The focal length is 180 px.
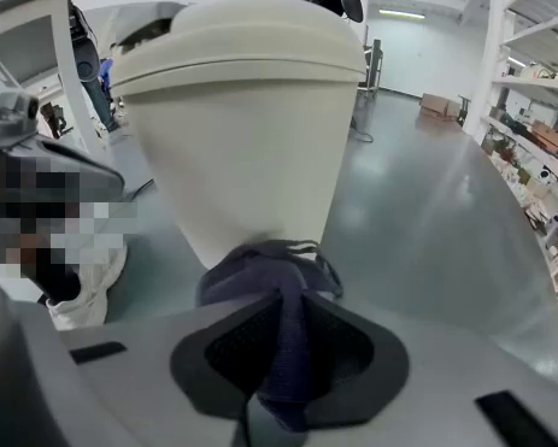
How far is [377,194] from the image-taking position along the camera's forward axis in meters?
0.597

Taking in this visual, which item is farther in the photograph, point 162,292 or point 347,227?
point 347,227

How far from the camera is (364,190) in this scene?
61.4 cm

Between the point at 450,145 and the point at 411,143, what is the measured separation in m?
0.496

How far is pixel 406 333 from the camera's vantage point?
0.966 feet

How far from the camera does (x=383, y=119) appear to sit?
54.69 inches

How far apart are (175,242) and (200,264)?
0.364 ft

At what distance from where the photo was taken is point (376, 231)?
0.477 meters

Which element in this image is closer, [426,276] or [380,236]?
[426,276]

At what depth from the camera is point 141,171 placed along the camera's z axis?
743mm

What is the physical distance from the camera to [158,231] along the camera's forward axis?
1.609 ft

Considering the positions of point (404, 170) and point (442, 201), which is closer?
point (442, 201)

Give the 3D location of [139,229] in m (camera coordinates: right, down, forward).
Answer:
(-0.432, 0.028, 0.493)

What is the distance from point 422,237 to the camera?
0.451m

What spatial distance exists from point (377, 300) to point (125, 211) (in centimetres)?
80.6

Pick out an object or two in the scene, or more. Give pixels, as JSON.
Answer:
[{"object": "dark blue cloth", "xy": [271, 286]}]

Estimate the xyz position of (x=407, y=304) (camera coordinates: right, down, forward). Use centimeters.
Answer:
(27.8, 18.6, 33.4)

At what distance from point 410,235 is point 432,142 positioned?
1141 millimetres
